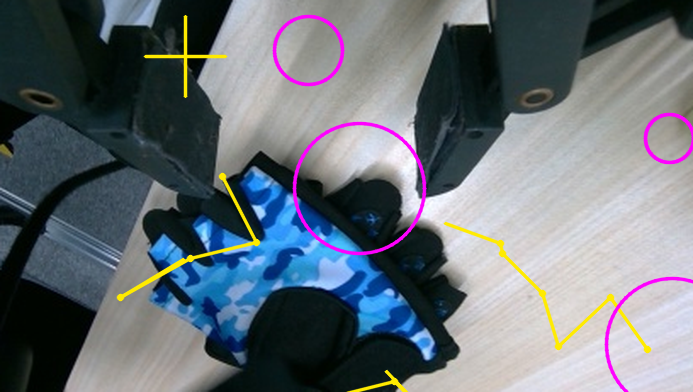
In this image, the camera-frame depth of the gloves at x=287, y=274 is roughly 13.9 cm.
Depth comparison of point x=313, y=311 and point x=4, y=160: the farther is point x=4, y=160.
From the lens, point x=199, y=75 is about 12.6 cm away.
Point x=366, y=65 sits 11.5 cm from the camera.
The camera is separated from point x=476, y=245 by 14.2 cm.
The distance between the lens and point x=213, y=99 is 12.9 cm.
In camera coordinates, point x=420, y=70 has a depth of 11.4 cm.
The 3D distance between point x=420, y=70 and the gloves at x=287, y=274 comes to 8.5 cm.
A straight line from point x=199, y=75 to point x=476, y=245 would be 11.8 cm long.
